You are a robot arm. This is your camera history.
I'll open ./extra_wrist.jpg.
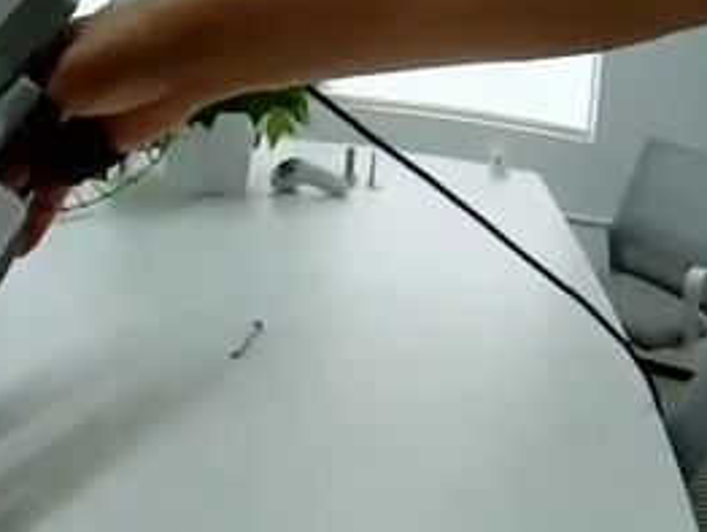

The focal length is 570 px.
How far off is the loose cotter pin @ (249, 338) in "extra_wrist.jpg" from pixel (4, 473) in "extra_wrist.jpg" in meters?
0.187 m.
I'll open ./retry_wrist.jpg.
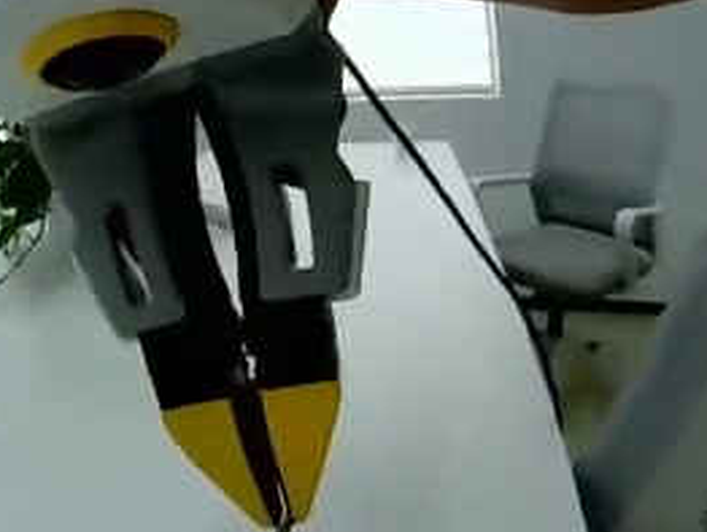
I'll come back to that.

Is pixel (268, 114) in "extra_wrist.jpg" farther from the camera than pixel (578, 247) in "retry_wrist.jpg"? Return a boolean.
False
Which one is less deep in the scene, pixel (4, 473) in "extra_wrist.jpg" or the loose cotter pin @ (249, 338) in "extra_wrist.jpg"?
Pixel (4, 473) in "extra_wrist.jpg".
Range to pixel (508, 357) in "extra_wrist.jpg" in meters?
0.373 m.
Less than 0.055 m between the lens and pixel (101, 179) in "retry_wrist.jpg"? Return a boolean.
False
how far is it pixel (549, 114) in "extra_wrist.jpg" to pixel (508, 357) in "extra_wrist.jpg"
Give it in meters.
2.090 m.
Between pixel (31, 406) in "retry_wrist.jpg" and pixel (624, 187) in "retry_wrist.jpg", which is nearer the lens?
Pixel (31, 406) in "retry_wrist.jpg".
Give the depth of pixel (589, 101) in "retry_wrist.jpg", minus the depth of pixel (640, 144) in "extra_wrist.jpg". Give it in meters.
-0.381 m.
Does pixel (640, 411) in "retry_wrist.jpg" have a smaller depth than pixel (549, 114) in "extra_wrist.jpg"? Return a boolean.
True
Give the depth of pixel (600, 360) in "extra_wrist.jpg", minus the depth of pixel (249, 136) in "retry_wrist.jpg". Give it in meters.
0.256 m.
